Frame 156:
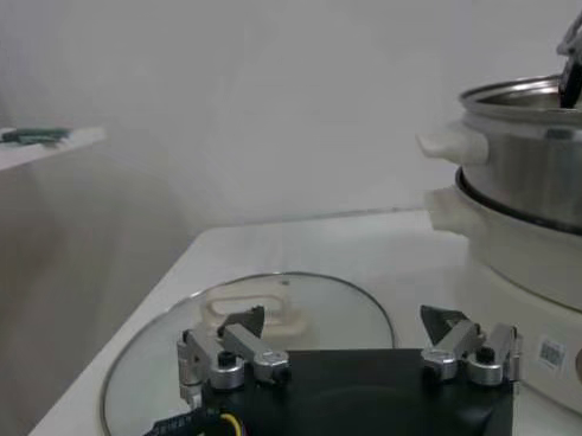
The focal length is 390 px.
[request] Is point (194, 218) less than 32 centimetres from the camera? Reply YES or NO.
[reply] NO.
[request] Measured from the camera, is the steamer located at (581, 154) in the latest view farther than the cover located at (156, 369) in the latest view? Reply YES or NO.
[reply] NO.
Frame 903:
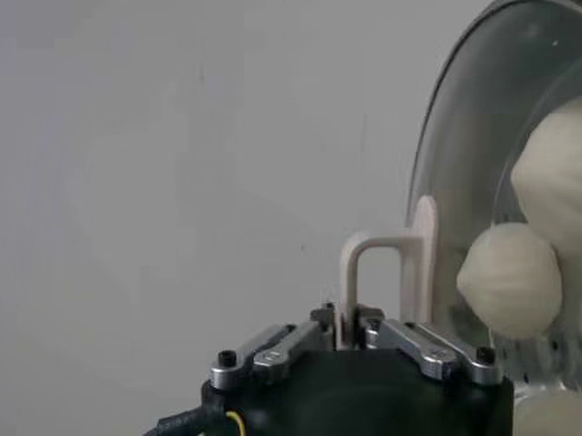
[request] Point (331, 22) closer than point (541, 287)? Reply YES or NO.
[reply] NO.
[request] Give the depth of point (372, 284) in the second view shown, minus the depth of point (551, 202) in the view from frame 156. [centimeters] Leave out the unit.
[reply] 32.6
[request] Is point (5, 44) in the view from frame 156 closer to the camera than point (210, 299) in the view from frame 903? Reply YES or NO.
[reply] NO.
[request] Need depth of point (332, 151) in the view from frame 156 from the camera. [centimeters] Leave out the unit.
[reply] 66.3
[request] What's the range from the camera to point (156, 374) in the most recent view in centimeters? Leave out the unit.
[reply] 58.2
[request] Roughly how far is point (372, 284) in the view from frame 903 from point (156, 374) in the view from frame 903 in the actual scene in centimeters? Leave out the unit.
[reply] 34.0
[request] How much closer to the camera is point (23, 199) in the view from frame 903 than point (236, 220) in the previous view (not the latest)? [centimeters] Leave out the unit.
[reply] 17.2
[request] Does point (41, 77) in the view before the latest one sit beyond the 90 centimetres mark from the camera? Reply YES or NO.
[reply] NO.
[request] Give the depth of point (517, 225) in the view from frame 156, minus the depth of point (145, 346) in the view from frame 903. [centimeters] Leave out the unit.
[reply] -33.0
